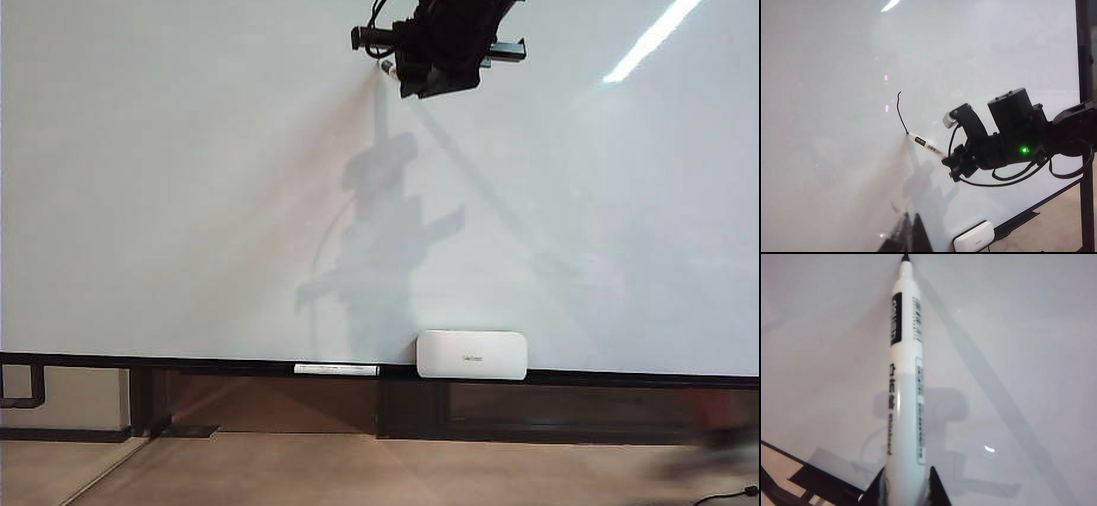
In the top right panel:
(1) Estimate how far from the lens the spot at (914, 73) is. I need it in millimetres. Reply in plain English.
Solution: From where the picture was taken, the spot at (914, 73) is about 552 mm away.
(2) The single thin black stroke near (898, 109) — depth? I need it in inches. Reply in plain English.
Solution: Relative to the camera, the single thin black stroke near (898, 109) sits at a depth of 21.6 in.
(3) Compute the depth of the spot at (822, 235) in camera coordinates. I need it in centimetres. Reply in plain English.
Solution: The spot at (822, 235) is at a depth of 51.6 cm.
